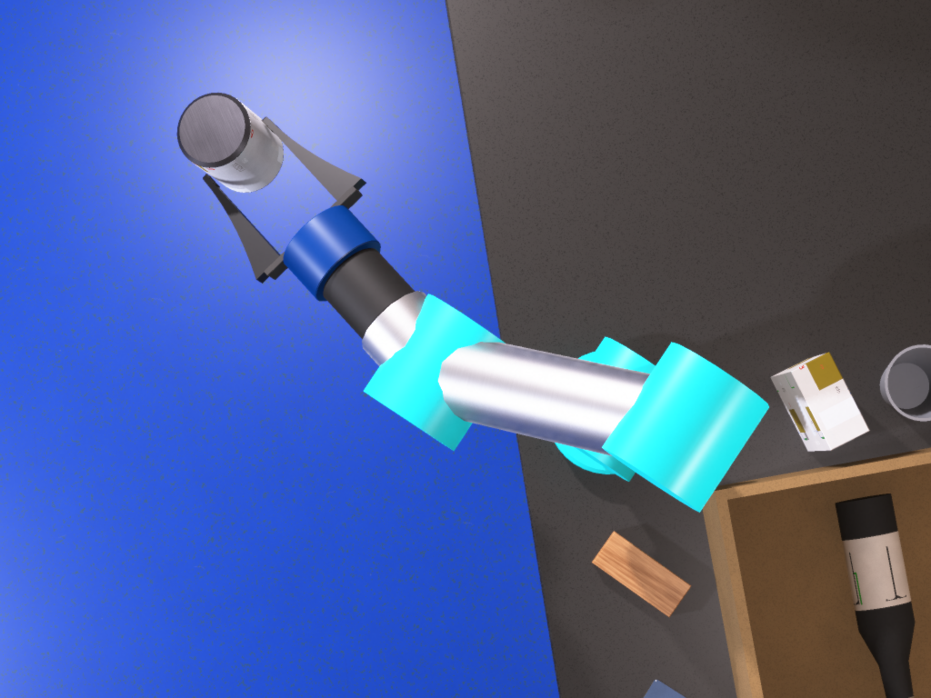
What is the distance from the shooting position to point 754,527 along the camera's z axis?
277.3cm

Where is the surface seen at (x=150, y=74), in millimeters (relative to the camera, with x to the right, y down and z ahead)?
(-454, -395, 3731)

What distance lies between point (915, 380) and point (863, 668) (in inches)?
12.35

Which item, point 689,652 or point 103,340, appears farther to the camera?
point 103,340

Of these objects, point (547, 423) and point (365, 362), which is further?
point (365, 362)

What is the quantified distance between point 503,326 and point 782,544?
380 millimetres

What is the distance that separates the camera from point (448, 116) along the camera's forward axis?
12.234 feet

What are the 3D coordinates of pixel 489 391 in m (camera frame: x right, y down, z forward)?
(0.022, 0.038, 2.331)

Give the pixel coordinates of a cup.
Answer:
(909,383)

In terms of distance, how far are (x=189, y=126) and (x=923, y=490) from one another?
2.926ft

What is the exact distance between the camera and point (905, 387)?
277.9 centimetres

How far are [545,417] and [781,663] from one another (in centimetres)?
61.0

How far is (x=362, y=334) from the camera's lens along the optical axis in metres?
2.430

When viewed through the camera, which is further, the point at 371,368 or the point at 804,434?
the point at 371,368

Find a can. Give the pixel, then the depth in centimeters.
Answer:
(229,143), 245.5 centimeters

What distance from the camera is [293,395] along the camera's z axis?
12.173 ft

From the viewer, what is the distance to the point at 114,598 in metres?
3.697

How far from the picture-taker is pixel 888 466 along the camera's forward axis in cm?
261.0

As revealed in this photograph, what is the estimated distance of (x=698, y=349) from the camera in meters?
2.785
